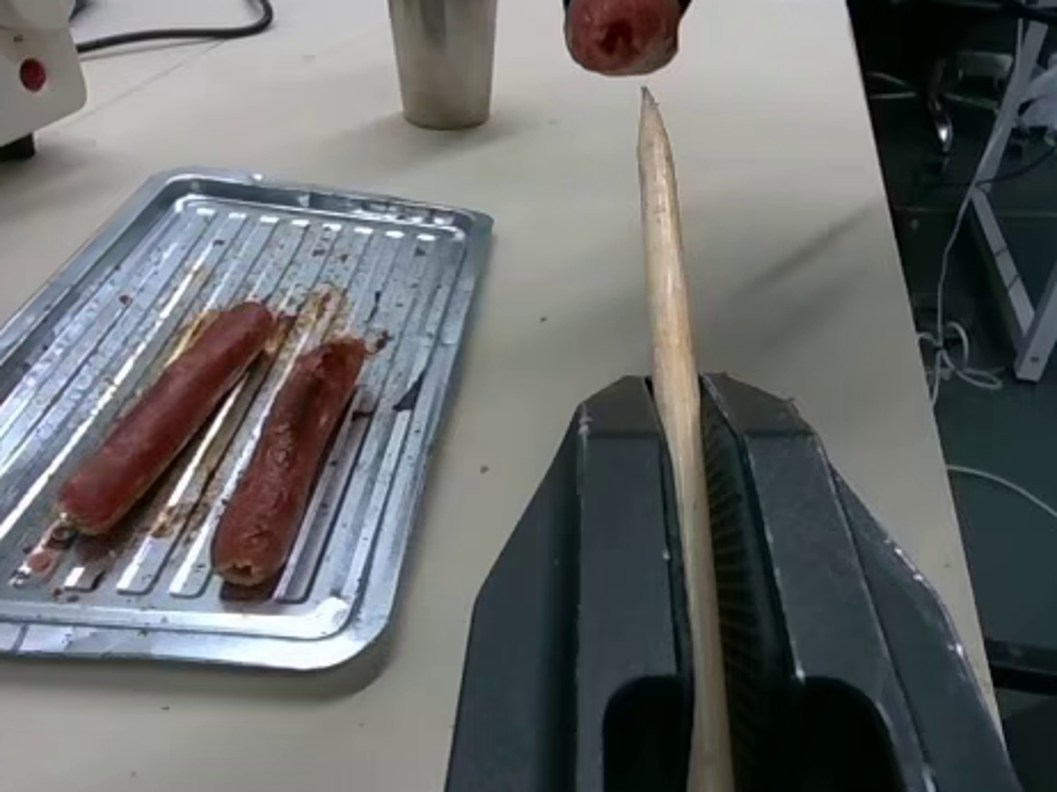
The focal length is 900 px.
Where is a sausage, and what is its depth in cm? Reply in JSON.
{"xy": [623, 21], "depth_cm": 22.4}
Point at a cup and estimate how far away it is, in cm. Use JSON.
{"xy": [442, 26], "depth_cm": 44.4}
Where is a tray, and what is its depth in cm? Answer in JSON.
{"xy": [152, 639], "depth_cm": 19.4}
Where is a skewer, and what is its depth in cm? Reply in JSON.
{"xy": [666, 369], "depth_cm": 10.0}
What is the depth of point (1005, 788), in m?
0.056
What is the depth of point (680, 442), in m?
0.088
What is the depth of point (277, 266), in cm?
33.2
